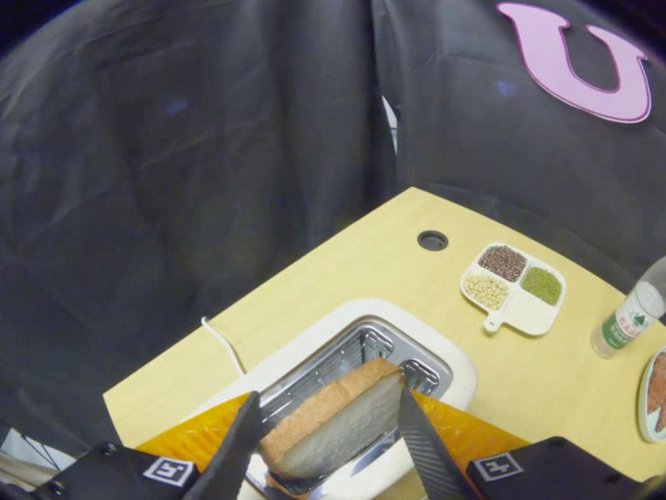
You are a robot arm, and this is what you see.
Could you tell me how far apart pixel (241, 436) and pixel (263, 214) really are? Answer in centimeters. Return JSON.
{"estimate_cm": 59.0}
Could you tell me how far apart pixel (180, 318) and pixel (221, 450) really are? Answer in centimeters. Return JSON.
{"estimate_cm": 65.7}
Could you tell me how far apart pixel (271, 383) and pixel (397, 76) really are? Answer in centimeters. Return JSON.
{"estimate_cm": 66.0}
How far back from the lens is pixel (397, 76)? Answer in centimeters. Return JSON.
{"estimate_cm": 51.4}
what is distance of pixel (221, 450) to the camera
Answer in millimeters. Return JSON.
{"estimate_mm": 72}
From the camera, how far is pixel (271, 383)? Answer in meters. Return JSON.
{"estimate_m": 0.167}
